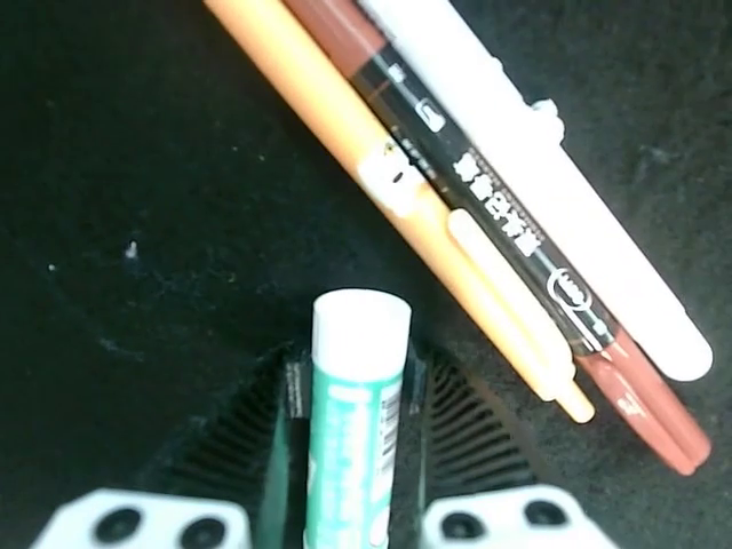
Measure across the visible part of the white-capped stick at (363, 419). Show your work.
Physical size ~ 2.0 cm
Edge pixels: (312, 417), (398, 421)
Size in pixels = sqrt((398 - 312)**2 + (421 - 417)**2) = 86 px
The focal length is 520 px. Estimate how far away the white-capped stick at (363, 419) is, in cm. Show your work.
Distance = focal length * physical size / size in pixels = 520 * 2.0 / 86 = 12.1 cm
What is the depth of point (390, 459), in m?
0.120
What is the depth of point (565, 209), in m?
0.104
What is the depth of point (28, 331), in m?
0.132
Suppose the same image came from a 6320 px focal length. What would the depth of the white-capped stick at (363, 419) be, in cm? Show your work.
Distance = focal length * physical size / size in pixels = 6320 * 2.0 / 86 = 147.0 cm
